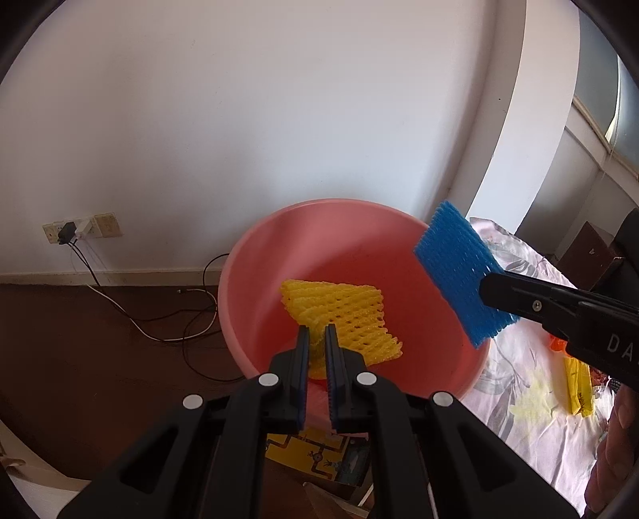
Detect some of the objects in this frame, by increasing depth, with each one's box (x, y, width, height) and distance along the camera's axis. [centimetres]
yellow printed box: [266, 428, 104, 58]; 26.9 cm
pink plastic basin: [218, 199, 270, 232]; 27.9 cm

